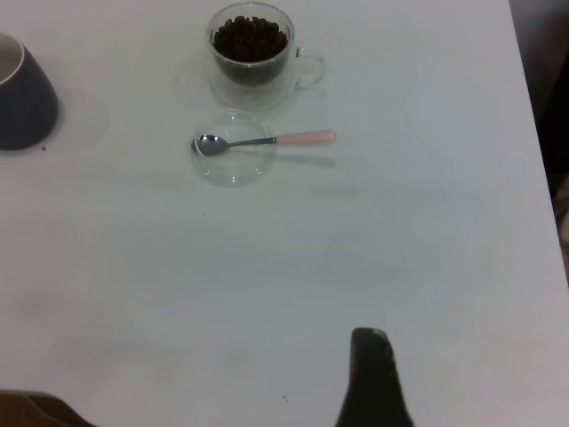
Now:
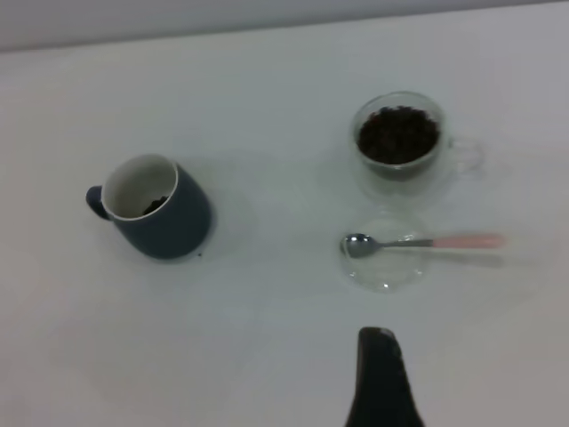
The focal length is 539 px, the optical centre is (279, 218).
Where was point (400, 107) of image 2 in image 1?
[255, 18]
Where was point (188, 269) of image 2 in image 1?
[30, 161]
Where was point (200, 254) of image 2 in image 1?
[44, 149]
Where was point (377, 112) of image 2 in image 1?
[233, 20]
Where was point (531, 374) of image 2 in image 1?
[352, 252]
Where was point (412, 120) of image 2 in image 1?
[264, 32]
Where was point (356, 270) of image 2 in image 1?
[205, 167]
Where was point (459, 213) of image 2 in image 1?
[301, 122]
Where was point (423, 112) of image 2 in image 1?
[275, 25]
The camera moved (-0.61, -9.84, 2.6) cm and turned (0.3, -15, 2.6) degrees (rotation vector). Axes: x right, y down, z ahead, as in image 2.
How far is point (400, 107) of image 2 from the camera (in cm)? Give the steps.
Match in image 1: (255, 18)
Lens distortion: small
Corrected for the turn = (255, 18) rotated by (-0.3, 15, -2.6) degrees = (389, 15)
Shift in y = 15 - 107 = -92 px
Pixels from centre = 15 - 218 = -203 px
Depth = (focal length * move down - pixels from centre * move ahead) / shift = (539 * (-9.84) - (-203) * 2.6) / (-92) = (-5303.76 - (-527.8)) / (-92) = -4775.96 / (-92) = 51.9 cm
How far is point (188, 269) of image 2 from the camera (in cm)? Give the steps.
Match in image 1: (30, 161)
Lens distortion: small
Corrected for the turn = (30, 161) rotated by (-0.3, 15, -2.6) degrees = (184, 176)
Shift in y = 176 - 269 = -93 px
Pixels from centre = 176 - 218 = -42 px
Depth = (focal length * move down - pixels from centre * move ahead) / shift = (539 * (-9.84) - (-42) * 2.6) / (-93) = (-5303.76 - (-109.2)) / (-93) = -5194.56 / (-93) = 55.9 cm
